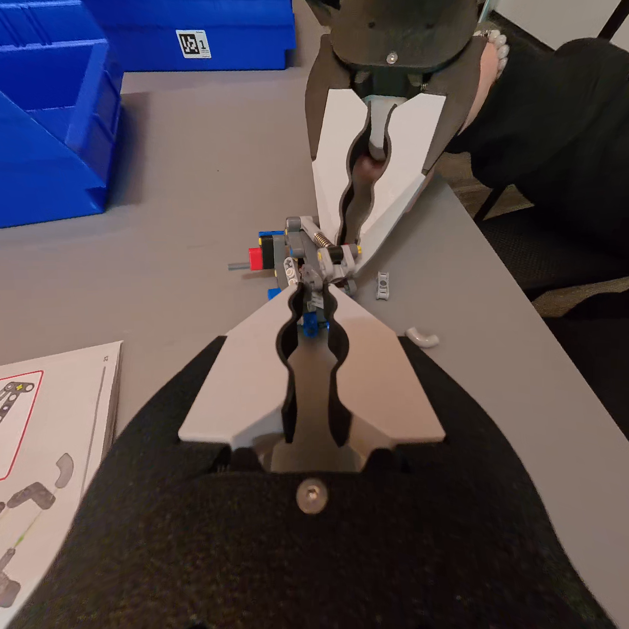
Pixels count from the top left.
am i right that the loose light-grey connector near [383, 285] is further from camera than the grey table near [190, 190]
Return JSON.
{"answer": false}
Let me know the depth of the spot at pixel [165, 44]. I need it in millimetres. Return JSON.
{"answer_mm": 383}
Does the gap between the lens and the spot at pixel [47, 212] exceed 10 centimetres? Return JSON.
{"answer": true}
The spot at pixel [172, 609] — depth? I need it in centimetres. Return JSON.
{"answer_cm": 3.8}
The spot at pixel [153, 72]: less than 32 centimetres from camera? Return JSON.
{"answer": false}
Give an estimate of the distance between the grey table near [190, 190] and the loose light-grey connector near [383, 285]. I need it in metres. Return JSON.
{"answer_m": 0.195}
